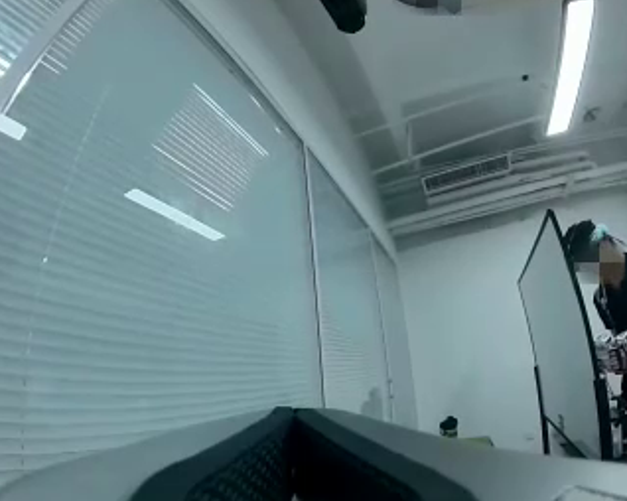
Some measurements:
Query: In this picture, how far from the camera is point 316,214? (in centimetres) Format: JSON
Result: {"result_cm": 141}
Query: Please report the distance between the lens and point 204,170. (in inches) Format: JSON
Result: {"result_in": 30}
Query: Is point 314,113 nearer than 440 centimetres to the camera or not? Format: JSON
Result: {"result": true}
